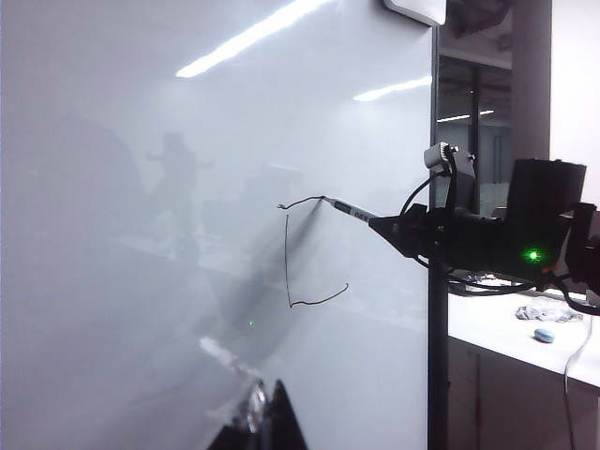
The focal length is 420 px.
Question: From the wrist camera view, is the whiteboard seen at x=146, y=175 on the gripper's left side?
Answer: yes

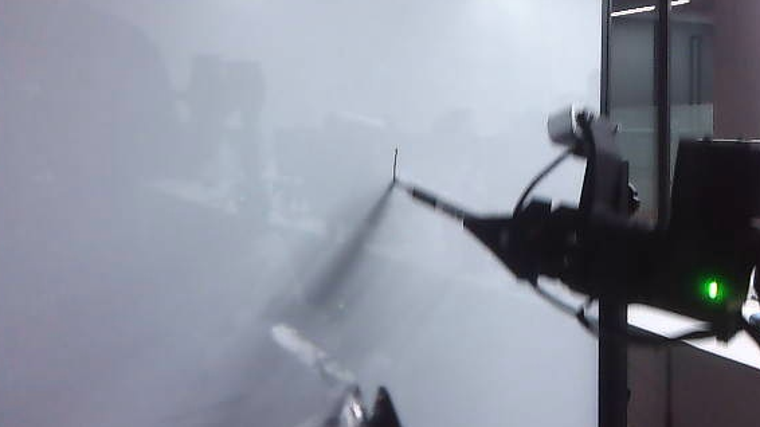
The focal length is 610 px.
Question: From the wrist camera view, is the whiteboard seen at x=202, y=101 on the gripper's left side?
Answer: yes

